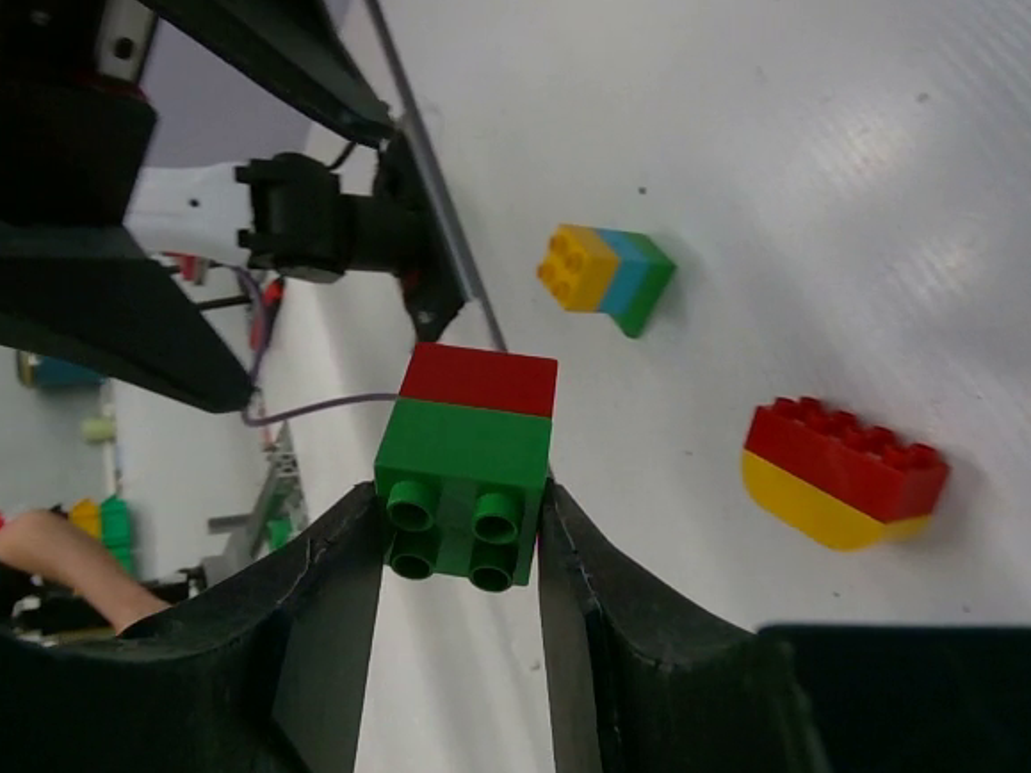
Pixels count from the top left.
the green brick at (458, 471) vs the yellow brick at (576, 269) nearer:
The green brick.
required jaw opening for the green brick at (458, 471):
3 cm.
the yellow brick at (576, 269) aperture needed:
3 cm.
